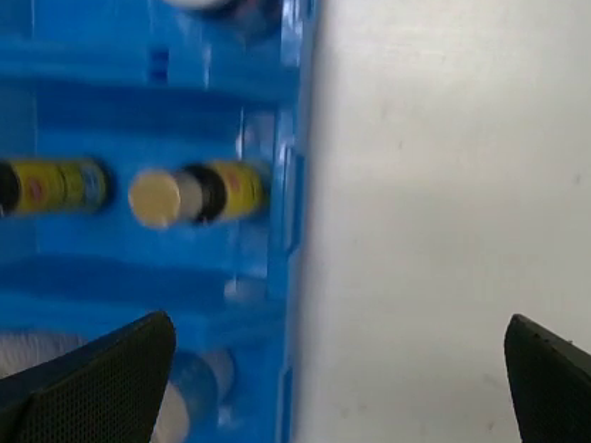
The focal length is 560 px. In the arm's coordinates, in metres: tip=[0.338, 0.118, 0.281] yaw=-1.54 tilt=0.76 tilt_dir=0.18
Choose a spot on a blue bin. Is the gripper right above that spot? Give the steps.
Blue bin: at (46, 54)
Where the gripper would land: (404, 234)
Offset right in the image ~ -0.197 m
Offset up in the image ~ 0.110 m
Image right, in the arm's axes = (cos(yaw), sin(yaw)) = (cos(-1.54), sin(-1.54)) = (0.031, -1.000)
Image up, in the arm's axes = (-sin(yaw), cos(yaw)) = (1.000, 0.031)
Move = offset right * image right + offset up * image up = -0.197 * (0.031, -1.000) + 0.110 * (1.000, 0.031) = (0.104, 0.200) m
Goal = tip + move = (0.338, 0.118) + (0.104, 0.200) = (0.442, 0.318) m
Distance to move = sqrt(0.104**2 + 0.200**2) = 0.225 m
Lined up (within 0.02 m)? 0.225 >= 0.02, so no
